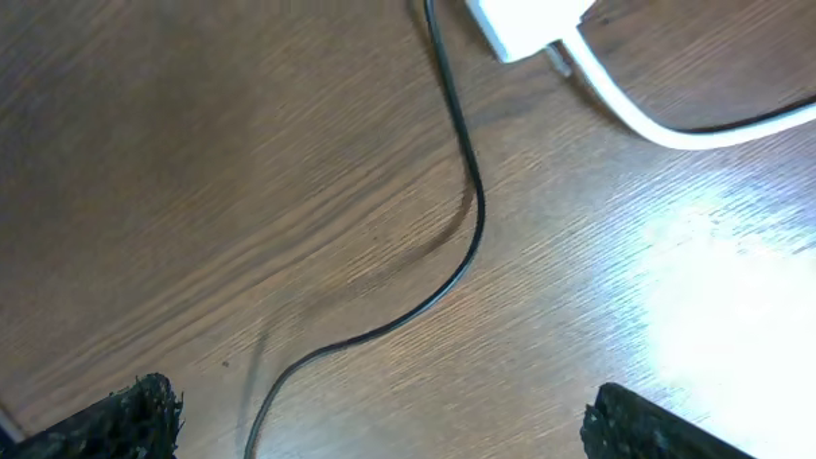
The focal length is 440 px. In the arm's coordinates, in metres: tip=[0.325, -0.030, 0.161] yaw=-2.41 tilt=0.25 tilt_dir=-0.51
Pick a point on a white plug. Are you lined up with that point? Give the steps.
White plug: pixel (519, 24)
Where the gripper would land: (411, 243)
Error right in the picture ≈ 0.051 m
Error up in the picture ≈ 0.115 m
Picture right, in the arm's axes = (cos(yaw), sin(yaw)) = (cos(-2.41), sin(-2.41)) = (-0.744, -0.668)
Picture up, in the arm's axes = (-sin(yaw), cos(yaw)) = (0.668, -0.744)
Move = error right × picture right + error up × picture up = 0.051 × (-0.744, -0.668) + 0.115 × (0.668, -0.744) = (0.039, -0.120) m
New position = tip + move = (0.325, -0.030) + (0.039, -0.120) = (0.364, -0.150) m
Length of the move = √(0.039² + (-0.120)²) = 0.126 m
Lined up (within 0.02 m)? 0.126 ≥ 0.02, so no
